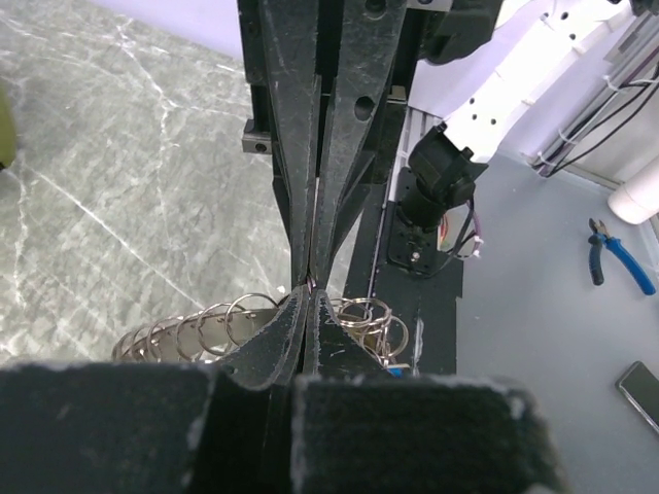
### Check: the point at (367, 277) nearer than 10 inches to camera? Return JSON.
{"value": false}

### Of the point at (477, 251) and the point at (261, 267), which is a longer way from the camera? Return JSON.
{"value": "point at (477, 251)"}

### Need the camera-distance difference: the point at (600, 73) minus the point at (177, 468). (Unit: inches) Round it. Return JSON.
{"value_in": 25}

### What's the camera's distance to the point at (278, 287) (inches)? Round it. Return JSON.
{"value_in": 19}

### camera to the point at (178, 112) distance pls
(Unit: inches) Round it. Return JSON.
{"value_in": 24}

